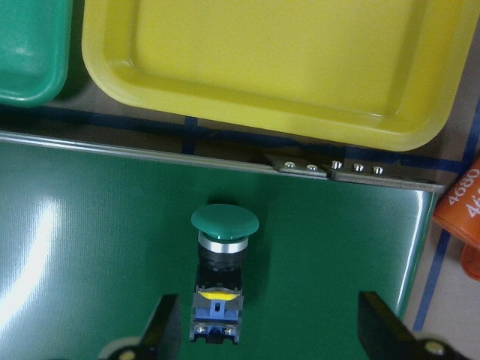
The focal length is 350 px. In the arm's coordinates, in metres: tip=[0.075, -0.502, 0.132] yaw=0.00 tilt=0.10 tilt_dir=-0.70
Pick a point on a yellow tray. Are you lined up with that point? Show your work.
Yellow tray: at (364, 73)
Where the gripper would land: (251, 250)
Gap right in the picture ≈ 0.095 m
Gap up in the picture ≈ 0.118 m
Picture right, in the arm's axes = (cos(yaw), sin(yaw)) = (cos(0.00), sin(0.00)) = (1.000, 0.000)
Picture up, in the arm's axes = (-sin(yaw), cos(yaw)) = (0.000, 1.000)
Move = gap right × picture right + gap up × picture up = 0.095 × (1.000, 0.000) + 0.118 × (0.000, 1.000) = (0.095, 0.118) m
Target = tip + move = (0.075, -0.502) + (0.095, 0.118) = (0.170, -0.384) m
Distance to move = √(0.095² + 0.118²) = 0.151 m
Lined up (within 0.02 m)? 0.151 ≥ 0.02, so no
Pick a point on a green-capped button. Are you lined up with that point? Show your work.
Green-capped button: at (223, 221)
Where the gripper would land: (251, 250)
Gap right in the picture ≈ -0.018 m
Gap up in the picture ≈ 0.025 m
Picture right, in the arm's axes = (cos(yaw), sin(yaw)) = (cos(0.00), sin(0.00)) = (1.000, 0.000)
Picture up, in the arm's axes = (-sin(yaw), cos(yaw)) = (0.000, 1.000)
Move = gap right × picture right + gap up × picture up = -0.018 × (1.000, 0.000) + 0.025 × (0.000, 1.000) = (-0.018, 0.025) m
Target = tip + move = (0.075, -0.502) + (-0.018, 0.025) = (0.057, -0.477) m
Distance to move = √((-0.018)² + 0.025²) = 0.031 m
Lined up (within 0.02 m)? 0.031 ≥ 0.02, so no
